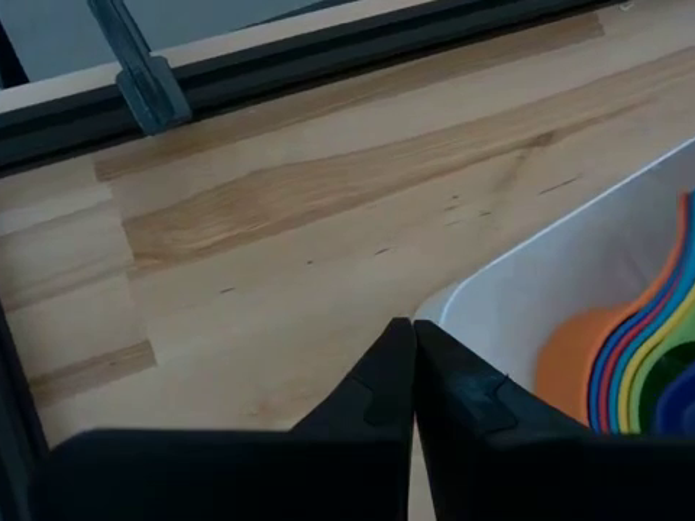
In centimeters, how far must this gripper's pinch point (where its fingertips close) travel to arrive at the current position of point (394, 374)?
3.4

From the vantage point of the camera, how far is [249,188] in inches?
9.46

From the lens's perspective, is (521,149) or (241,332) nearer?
(241,332)

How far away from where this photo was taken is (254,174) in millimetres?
241

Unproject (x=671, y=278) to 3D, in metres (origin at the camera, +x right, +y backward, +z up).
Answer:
(0.134, -0.184, -0.007)

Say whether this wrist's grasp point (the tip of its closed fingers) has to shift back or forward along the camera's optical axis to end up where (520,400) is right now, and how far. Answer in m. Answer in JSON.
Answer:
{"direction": "back", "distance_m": 0.041}

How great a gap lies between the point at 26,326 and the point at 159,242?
7.0cm

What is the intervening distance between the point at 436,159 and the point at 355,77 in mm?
62

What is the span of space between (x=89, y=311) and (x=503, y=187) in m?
0.217

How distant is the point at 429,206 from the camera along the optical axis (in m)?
0.247

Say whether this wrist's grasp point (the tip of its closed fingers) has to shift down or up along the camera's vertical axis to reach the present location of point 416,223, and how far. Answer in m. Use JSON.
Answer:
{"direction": "up", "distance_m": 0.039}

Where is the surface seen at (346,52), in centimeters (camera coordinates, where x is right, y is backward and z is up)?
(0.0, -23.9, 10.6)

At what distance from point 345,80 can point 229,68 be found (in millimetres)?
59

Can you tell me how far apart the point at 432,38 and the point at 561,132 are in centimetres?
8.9

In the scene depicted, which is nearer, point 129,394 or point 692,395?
point 692,395

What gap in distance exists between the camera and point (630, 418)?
173 millimetres

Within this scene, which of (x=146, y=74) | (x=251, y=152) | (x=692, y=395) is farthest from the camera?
(x=251, y=152)

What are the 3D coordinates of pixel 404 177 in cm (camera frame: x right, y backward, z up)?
(3.1, -24.8, 4.4)

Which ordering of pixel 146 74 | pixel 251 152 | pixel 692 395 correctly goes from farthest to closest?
1. pixel 251 152
2. pixel 146 74
3. pixel 692 395

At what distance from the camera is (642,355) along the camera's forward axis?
0.579 ft

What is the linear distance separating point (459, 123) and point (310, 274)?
11.5 cm

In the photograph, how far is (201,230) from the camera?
9.28 inches

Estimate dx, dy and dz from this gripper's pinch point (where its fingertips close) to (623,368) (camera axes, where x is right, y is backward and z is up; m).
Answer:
(0.092, -0.069, -0.023)

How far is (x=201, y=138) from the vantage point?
0.241 meters

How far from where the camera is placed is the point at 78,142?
0.227 meters

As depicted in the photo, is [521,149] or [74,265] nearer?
[74,265]

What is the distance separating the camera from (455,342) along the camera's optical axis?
0.092 meters
